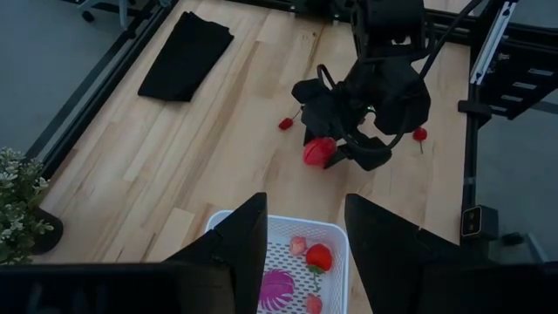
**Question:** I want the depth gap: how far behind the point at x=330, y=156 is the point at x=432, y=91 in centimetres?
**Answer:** Just about 11.0cm.

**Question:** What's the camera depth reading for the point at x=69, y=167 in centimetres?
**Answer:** Around 53.2cm.

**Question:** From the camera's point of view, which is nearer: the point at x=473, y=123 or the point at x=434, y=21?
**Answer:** the point at x=473, y=123

